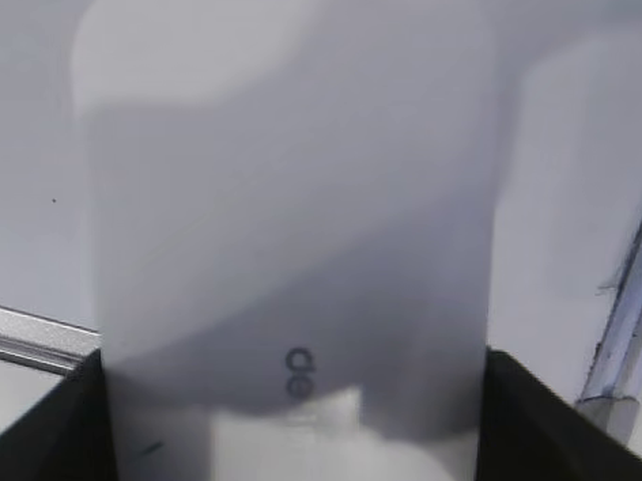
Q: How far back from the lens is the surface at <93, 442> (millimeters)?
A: ~95 mm
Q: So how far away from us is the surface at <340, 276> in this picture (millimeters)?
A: ~100 mm
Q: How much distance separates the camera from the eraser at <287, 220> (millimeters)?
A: ~98 mm
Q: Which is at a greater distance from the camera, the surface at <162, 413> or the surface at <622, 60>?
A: The surface at <622, 60>
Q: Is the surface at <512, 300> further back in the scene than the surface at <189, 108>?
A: Yes
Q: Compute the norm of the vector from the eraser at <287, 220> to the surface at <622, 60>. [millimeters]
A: ~184 mm
